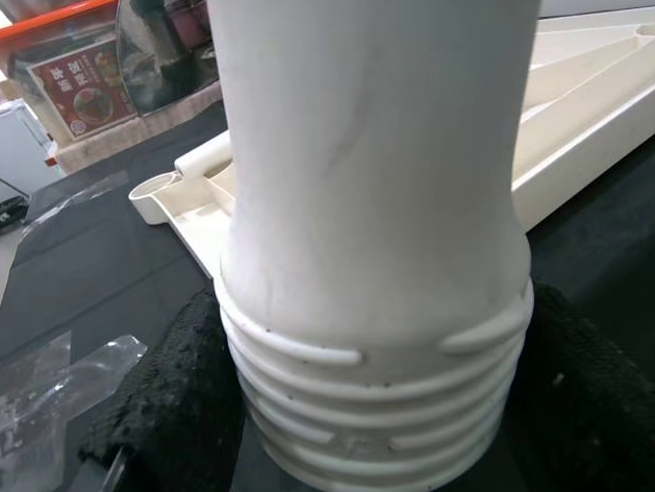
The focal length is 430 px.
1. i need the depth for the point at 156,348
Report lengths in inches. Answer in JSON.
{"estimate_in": 2.6}
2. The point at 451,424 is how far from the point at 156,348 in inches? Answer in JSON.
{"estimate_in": 1.8}
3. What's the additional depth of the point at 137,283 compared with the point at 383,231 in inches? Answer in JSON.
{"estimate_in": 12.6}
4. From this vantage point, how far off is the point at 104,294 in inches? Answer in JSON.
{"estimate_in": 15.0}
